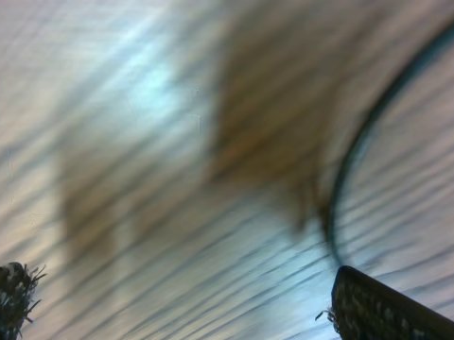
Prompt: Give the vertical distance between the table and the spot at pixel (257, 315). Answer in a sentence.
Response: Its height is 0.0 cm.

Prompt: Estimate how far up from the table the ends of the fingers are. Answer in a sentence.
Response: The tips are 2.3 cm up.

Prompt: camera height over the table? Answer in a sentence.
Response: The camera is at 10.3 cm.

